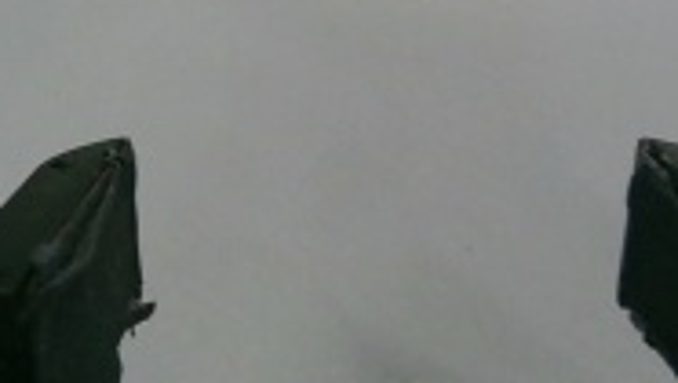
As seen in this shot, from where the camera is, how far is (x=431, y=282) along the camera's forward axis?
16.3cm

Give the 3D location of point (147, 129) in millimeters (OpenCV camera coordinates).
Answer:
(-44, -14, 182)

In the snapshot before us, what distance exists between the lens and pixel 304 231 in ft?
0.56

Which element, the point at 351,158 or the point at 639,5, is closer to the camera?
the point at 351,158

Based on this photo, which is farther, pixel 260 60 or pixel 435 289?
pixel 260 60

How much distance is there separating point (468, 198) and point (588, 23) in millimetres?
62

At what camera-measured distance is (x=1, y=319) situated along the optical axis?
0.218 feet

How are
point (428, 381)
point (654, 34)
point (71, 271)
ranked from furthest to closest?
1. point (654, 34)
2. point (428, 381)
3. point (71, 271)

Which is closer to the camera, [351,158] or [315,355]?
[315,355]

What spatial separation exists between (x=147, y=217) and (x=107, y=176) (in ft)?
0.28

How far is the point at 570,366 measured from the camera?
0.508ft

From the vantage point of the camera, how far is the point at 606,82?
0.19 metres

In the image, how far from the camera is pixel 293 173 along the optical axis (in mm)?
177

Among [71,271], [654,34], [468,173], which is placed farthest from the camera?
[654,34]

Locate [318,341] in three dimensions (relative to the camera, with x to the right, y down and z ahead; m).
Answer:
(-0.004, 0.029, 0.157)

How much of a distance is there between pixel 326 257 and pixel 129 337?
4.2 cm

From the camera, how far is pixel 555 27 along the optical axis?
0.20 metres

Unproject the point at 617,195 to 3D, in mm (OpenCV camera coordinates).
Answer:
(61, 1, 174)

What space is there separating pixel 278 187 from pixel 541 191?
0.06 metres

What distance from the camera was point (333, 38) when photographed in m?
0.20

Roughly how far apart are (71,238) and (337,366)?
8.7cm

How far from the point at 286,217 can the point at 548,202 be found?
57 mm

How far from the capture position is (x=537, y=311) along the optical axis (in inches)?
6.31
